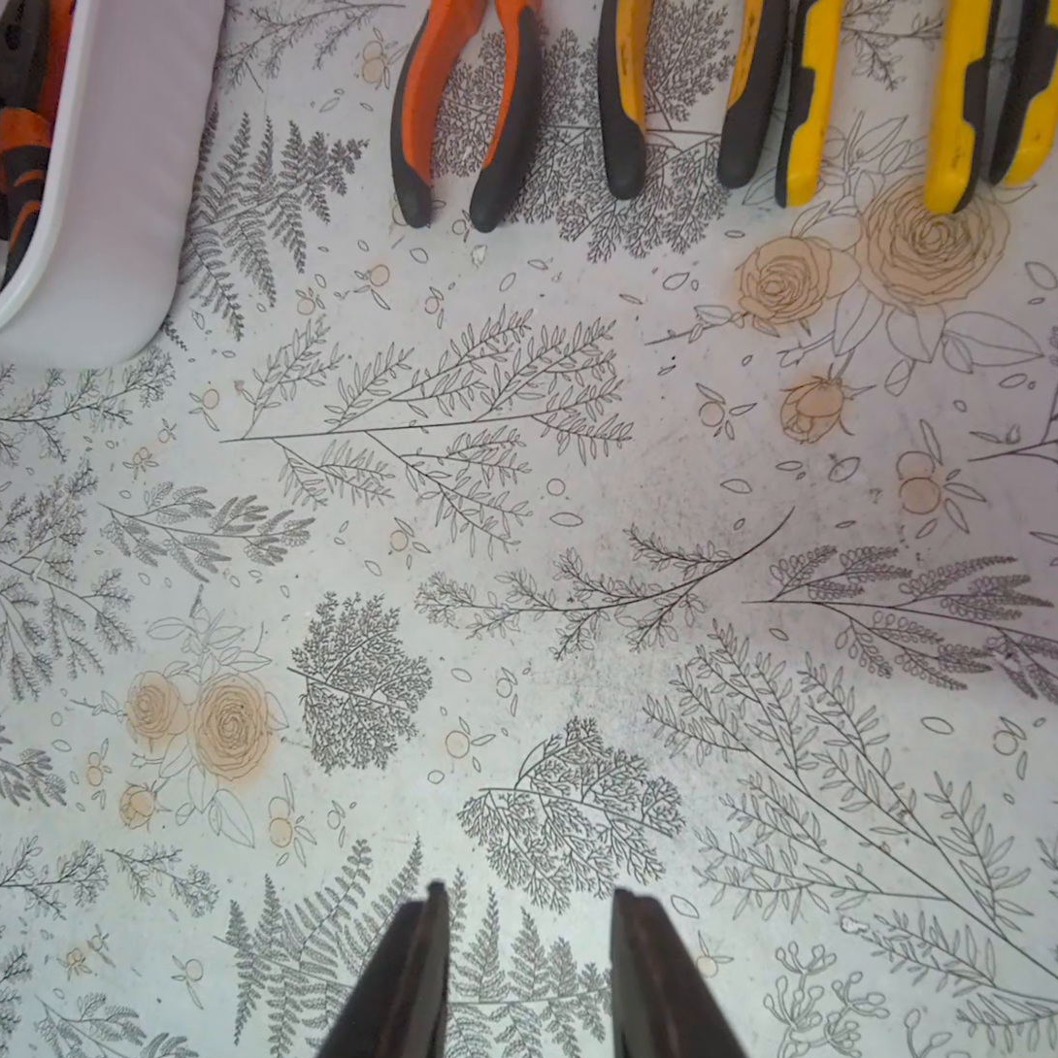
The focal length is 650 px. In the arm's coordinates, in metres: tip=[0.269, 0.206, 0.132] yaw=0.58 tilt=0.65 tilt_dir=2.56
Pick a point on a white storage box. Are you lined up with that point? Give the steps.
White storage box: at (78, 309)
Where the gripper would land, going straight down: (634, 787)
Error right in the image ≈ -0.201 m
Error up in the image ≈ 0.158 m
Image right, in the arm's axes = (cos(yaw), sin(yaw)) = (cos(0.58), sin(0.58)) = (0.836, 0.548)
Image up, in the arm's axes = (-sin(yaw), cos(yaw)) = (-0.548, 0.836)
Move = error right × image right + error up × image up = -0.201 × (0.836, 0.548) + 0.158 × (-0.548, 0.836) = (-0.255, 0.022) m
Target = tip + move = (0.269, 0.206) + (-0.255, 0.022) = (0.014, 0.228) m
Length of the move = √((-0.255)² + 0.022²) = 0.256 m
Lined up (within 0.02 m)? 0.256 ≥ 0.02, so no
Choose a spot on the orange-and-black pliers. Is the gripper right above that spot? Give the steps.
Orange-and-black pliers: at (434, 54)
Where the gripper would land, going straight down: (634, 787)
Error right in the image ≈ -0.067 m
Error up in the image ≈ 0.242 m
Image right, in the arm's axes = (cos(yaw), sin(yaw)) = (cos(0.58), sin(0.58)) = (0.836, 0.548)
Image up, in the arm's axes = (-sin(yaw), cos(yaw)) = (-0.548, 0.836)
Move = error right × image right + error up × image up = -0.067 × (0.836, 0.548) + 0.242 × (-0.548, 0.836) = (-0.189, 0.166) m
Target = tip + move = (0.269, 0.206) + (-0.189, 0.166) = (0.080, 0.372) m
Length of the move = √((-0.189)² + 0.166²) = 0.252 m
Lined up (within 0.02 m)? 0.252 ≥ 0.02, so no
